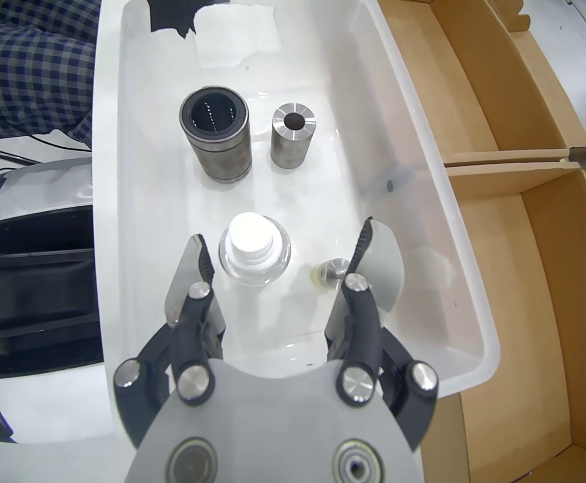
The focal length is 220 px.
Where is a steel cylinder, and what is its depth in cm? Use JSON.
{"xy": [214, 118], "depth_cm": 18.7}
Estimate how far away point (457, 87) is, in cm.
27.2
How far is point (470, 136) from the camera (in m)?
0.26
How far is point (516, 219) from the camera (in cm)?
23.7
